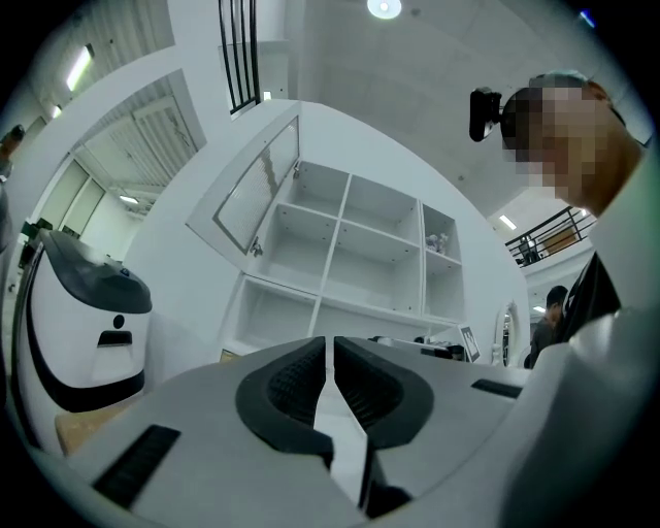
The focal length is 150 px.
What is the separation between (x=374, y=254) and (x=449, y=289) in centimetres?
46.1

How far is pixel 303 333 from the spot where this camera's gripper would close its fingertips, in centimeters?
64.8

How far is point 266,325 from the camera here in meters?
0.667

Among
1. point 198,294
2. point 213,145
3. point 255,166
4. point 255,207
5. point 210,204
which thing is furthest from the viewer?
point 213,145

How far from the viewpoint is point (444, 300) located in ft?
2.399

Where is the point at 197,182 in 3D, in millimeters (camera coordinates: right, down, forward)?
(-984, -607, 867)

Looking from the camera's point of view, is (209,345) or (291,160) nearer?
(209,345)

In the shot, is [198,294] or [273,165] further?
[198,294]

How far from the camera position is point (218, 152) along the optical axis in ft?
3.282

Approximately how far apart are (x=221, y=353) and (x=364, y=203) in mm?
1009

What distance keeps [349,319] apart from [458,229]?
0.827 m

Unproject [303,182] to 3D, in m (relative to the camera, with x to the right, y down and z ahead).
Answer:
(-0.159, -0.492, 0.866)

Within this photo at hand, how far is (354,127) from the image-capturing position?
56.71 inches

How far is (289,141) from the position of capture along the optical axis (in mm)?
516

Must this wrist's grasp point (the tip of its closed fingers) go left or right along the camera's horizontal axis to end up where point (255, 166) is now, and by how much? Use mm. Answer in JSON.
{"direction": "left", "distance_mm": 221}

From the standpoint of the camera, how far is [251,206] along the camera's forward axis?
432 mm

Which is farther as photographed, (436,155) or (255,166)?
(436,155)

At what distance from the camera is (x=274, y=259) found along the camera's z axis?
2.560 ft

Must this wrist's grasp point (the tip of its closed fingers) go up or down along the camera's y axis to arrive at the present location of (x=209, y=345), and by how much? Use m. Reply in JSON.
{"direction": "down", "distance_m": 0.278}

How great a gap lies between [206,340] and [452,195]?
219.2cm

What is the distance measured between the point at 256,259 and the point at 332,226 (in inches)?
13.93

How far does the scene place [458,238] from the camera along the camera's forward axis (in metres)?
0.734

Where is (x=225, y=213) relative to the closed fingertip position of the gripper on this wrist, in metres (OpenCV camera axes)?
(-0.260, -0.173, 0.214)

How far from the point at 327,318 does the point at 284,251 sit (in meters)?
0.411

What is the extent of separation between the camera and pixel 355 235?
2.335ft

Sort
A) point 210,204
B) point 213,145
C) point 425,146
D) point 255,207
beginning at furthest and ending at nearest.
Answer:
point 425,146 > point 213,145 > point 255,207 > point 210,204

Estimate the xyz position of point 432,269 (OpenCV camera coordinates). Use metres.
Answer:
(0.582, 0.035, 0.790)
